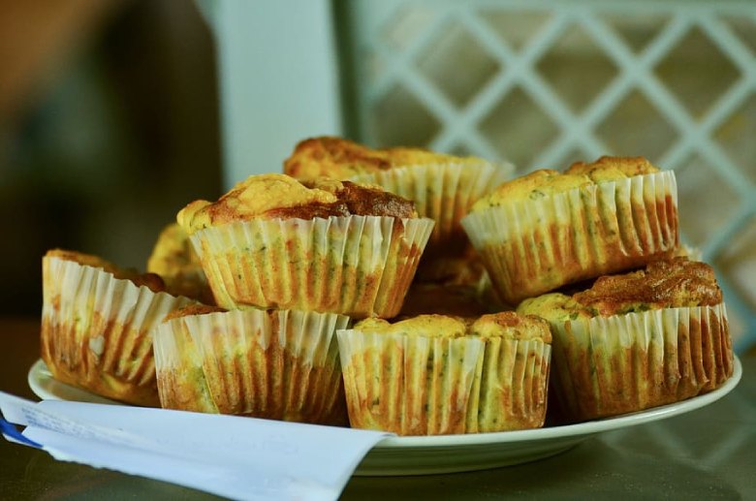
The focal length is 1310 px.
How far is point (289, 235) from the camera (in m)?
0.42
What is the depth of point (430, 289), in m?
0.48
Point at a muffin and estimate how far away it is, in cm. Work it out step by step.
Pixel: (307, 246)
Endpoints: (187, 233), (422, 252)
Apparent span = √((422 − 187)² + (252 − 233)²) = 236 px
True span ≈ 7.7 cm
Depth = focal length × true span ÷ apparent span = 1310 × 7.7 ÷ 236 = 42.7 cm
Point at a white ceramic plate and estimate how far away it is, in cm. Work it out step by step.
Pixel: (450, 444)
Endpoints: (33, 391), (731, 391)
Apparent span = 731 − 33 = 698 px
True span ≈ 21.4 cm
Depth = focal length × true span ÷ apparent span = 1310 × 21.4 ÷ 698 = 40.2 cm
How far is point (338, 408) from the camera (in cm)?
43.3
